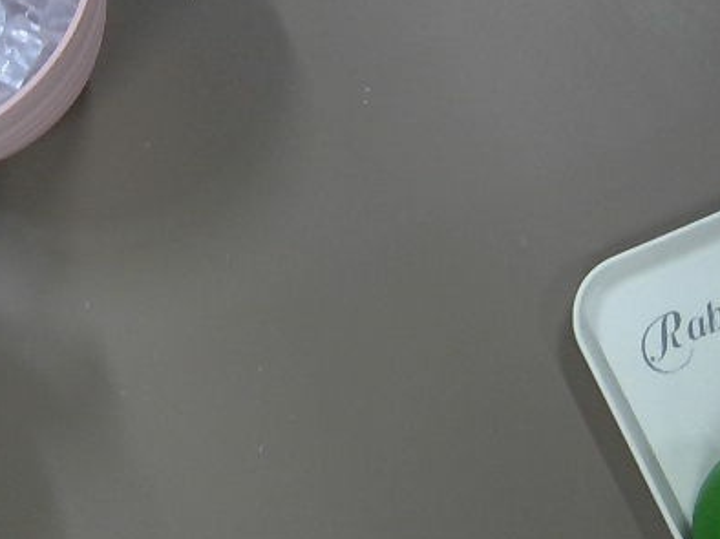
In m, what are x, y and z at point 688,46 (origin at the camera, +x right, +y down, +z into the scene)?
(0.180, -0.123, 0.471)

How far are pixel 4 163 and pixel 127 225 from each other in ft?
0.27

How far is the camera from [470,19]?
18.81 inches

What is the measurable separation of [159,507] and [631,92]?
0.33 metres

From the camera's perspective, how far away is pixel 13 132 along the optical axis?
0.40 metres

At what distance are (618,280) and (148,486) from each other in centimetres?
25.7

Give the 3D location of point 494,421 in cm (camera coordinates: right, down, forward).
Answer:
(6.6, 7.5, 42.4)

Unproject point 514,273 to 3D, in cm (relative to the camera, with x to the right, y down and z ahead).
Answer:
(8.0, 0.2, 44.2)

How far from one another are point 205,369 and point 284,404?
0.146 ft

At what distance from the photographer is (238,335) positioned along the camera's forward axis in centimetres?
43.8

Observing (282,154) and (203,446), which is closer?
(203,446)

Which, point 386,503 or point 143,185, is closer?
point 386,503

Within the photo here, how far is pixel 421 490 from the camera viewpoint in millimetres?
417

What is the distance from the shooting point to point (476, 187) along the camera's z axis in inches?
17.87

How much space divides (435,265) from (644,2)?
0.634 ft

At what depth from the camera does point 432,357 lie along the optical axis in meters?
0.43

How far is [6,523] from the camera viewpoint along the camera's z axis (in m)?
0.42

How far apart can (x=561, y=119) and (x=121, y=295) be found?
0.25 m

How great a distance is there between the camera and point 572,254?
1.456ft

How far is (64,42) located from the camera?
0.38m
